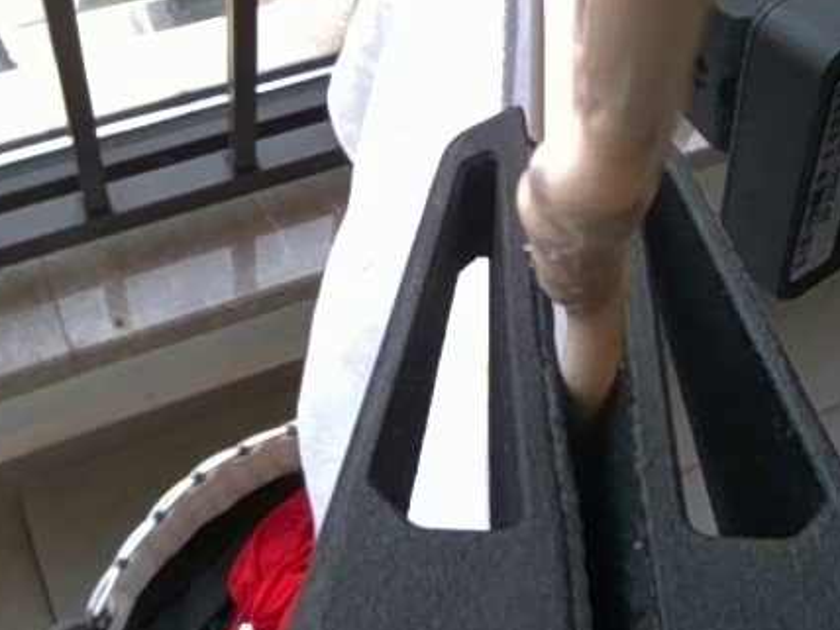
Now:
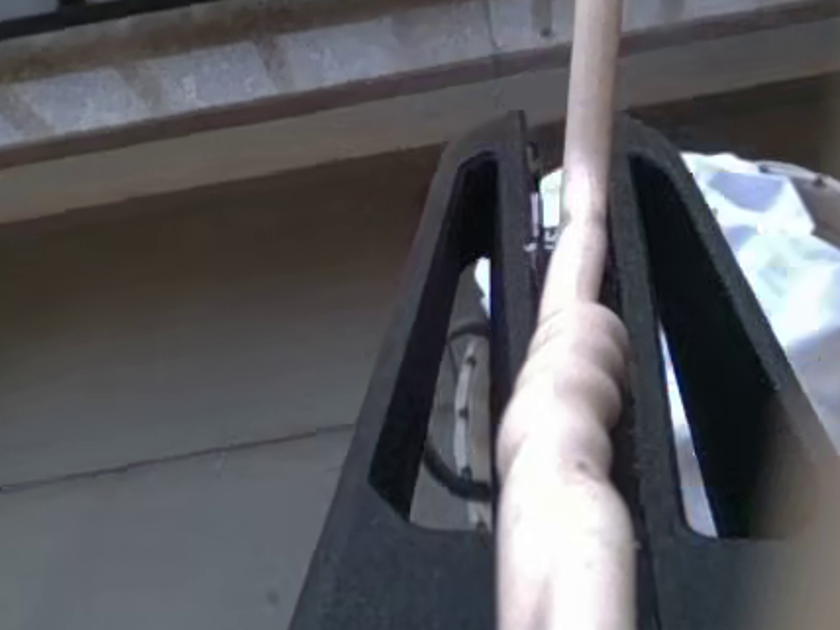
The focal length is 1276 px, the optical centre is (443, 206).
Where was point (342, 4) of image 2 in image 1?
out of view
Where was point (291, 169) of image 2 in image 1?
out of view
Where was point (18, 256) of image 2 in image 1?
out of view
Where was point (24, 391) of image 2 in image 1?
out of view
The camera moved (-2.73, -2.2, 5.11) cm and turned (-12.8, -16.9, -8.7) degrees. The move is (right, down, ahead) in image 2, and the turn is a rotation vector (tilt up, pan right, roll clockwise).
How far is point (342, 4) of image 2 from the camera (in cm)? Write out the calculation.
In image 1: out of view, so can't triangulate
Estimated depth ≈ 109.5 cm
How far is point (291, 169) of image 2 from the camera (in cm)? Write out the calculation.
In image 1: out of view, so can't triangulate
Estimated depth ≈ 126.1 cm
